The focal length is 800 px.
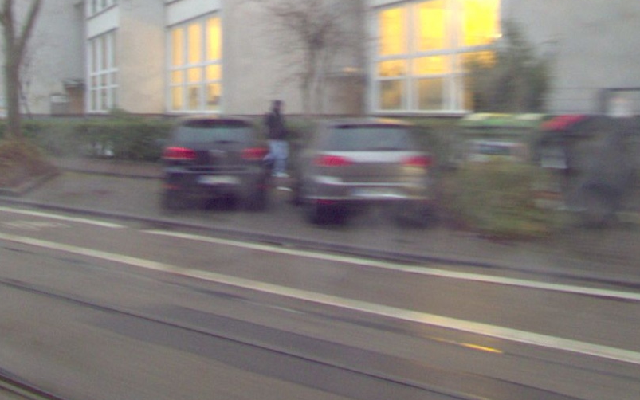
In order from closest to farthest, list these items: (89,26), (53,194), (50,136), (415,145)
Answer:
(415,145) < (53,194) < (50,136) < (89,26)

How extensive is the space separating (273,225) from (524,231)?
3.24 metres

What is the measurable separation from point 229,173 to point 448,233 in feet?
11.0

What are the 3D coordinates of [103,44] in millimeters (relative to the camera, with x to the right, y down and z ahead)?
(-8198, -5683, 29012)

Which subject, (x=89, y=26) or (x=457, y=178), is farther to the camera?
(x=89, y=26)

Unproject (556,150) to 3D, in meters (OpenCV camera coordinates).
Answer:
(3.00, -0.64, 10.51)

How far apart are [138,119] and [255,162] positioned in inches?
602

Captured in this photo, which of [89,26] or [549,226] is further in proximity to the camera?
[89,26]

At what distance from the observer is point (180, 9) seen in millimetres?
25044

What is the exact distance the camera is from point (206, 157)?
1191 cm

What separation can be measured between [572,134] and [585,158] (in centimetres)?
34

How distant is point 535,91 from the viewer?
51.0 feet

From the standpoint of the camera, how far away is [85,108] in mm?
30928

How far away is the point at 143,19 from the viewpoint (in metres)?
26.1

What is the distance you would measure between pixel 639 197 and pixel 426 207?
2.57m

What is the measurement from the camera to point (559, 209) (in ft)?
29.3

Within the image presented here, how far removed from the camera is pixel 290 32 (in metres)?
22.8

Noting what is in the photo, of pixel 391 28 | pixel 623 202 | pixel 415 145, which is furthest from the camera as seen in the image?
pixel 391 28

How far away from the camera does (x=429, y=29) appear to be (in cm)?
2307

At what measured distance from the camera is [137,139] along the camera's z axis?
22239 millimetres

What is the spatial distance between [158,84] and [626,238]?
19.6 m

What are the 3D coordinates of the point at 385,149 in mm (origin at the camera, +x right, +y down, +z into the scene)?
(838, -646, 10467)

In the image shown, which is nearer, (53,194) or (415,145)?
(415,145)
